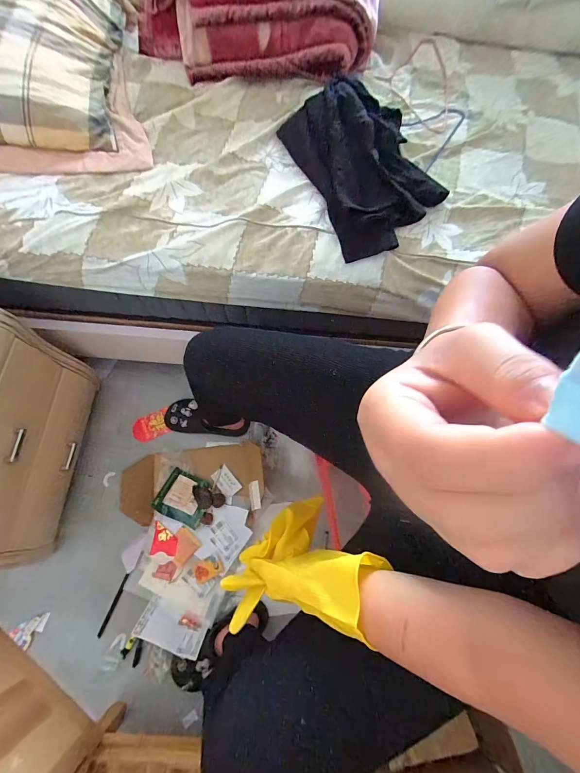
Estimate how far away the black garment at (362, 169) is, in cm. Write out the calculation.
Opposite edges: (307, 98), (397, 247)
True span ≈ 35.7 cm
Span in pixels = sqrt((397 - 307)^2 + (247 - 98)^2) = 174 px
Focal length ≈ 320 px
Depth = focal length * true span / span in pixels = 320 * 35.7 / 174 = 65.7 cm
